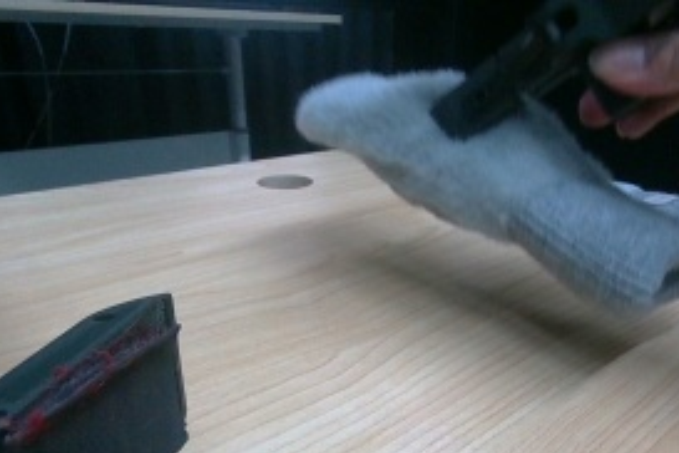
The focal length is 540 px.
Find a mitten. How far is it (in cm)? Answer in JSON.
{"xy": [540, 187], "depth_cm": 23.7}
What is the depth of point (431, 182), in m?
0.25
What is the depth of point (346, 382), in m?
0.22
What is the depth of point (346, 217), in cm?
40.7
